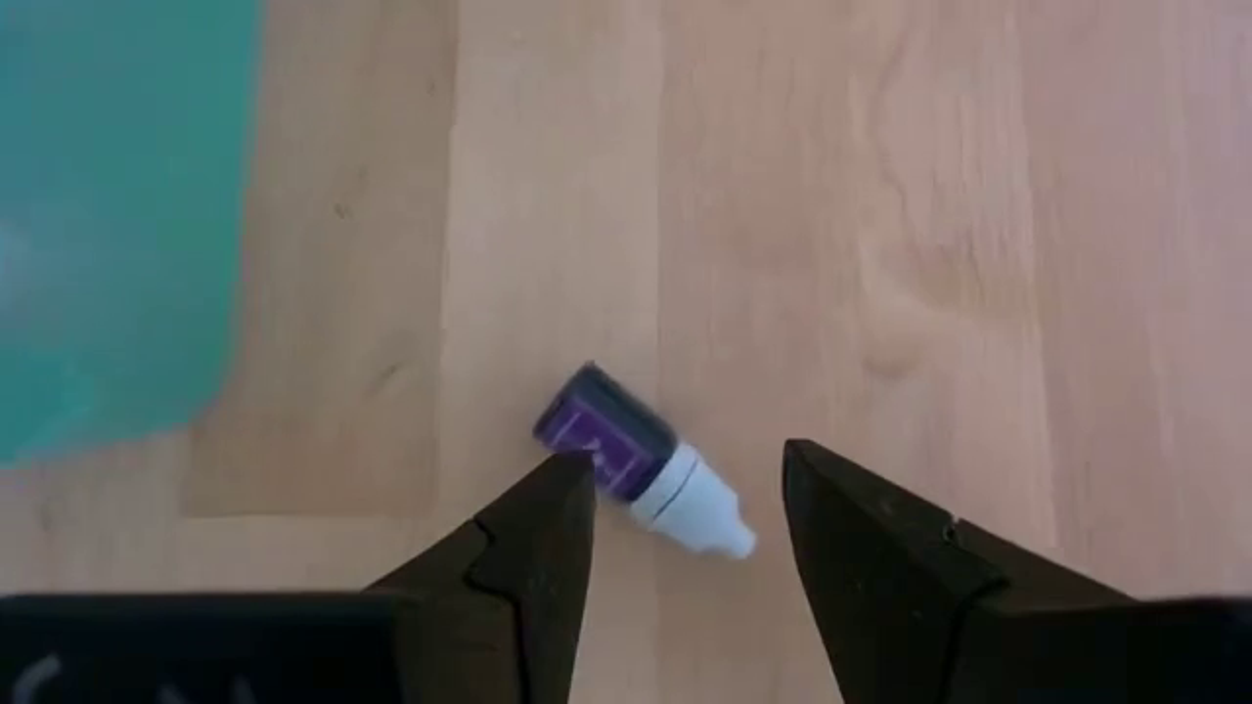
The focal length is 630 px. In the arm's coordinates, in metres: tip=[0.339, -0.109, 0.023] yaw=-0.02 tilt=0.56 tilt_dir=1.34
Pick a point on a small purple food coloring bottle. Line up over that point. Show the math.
Small purple food coloring bottle: at (630, 454)
Where the gripper would land: (674, 462)
Gap right in the picture ~ -0.009 m
Gap up in the picture ~ 0.001 m
Picture right, in the arm's axes = (cos(yaw), sin(yaw)) = (cos(-0.02), sin(-0.02)) = (1.000, -0.020)
Picture up, in the arm's axes = (-sin(yaw), cos(yaw)) = (0.020, 1.000)
Move = gap right * picture right + gap up * picture up = -0.009 * (1.000, -0.020) + 0.001 * (0.020, 1.000) = (-0.009, 0.001) m
New position = tip + move = (0.339, -0.109) + (-0.009, 0.001) = (0.330, -0.108) m
Distance to move = sqrt((-0.009)**2 + 0.001**2) = 0.009 m
Lined up before the move (within 0.02 m)? 0.009 < 0.02, so yes
